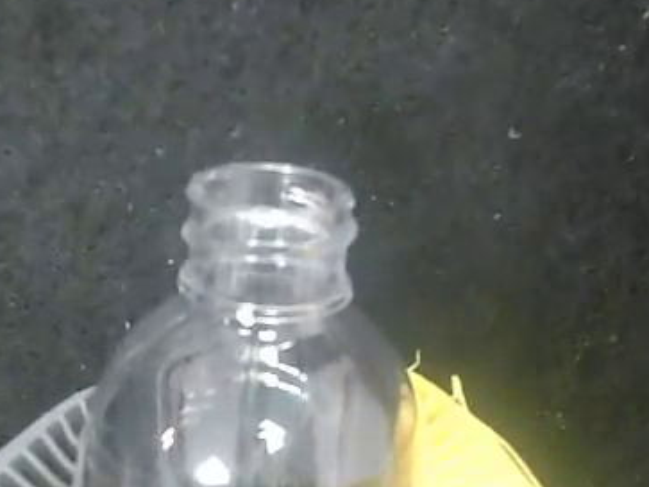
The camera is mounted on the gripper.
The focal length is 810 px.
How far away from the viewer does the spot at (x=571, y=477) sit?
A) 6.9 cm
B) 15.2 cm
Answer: B)
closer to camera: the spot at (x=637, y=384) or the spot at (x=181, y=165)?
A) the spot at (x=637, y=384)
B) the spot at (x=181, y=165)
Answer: B)
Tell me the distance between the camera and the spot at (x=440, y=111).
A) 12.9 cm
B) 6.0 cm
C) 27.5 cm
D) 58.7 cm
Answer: A)
